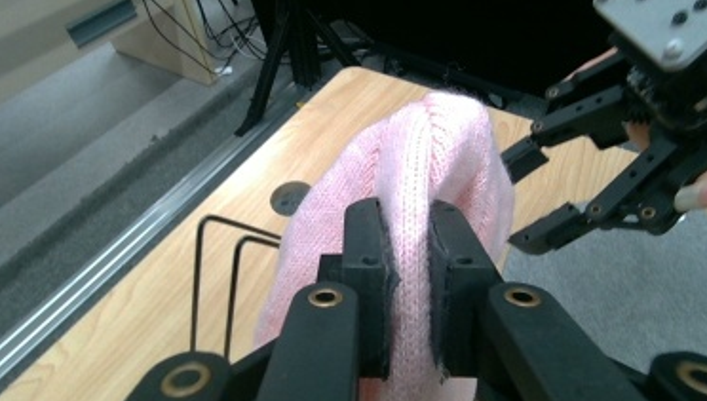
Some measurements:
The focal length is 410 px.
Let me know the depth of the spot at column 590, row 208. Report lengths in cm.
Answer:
20.4
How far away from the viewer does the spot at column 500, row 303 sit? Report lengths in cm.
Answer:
6.6
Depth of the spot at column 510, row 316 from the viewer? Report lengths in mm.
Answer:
63
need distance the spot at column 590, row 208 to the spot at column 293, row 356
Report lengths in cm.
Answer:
19.5
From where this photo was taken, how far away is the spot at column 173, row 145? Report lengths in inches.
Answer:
54.0
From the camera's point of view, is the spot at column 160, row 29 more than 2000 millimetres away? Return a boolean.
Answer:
false
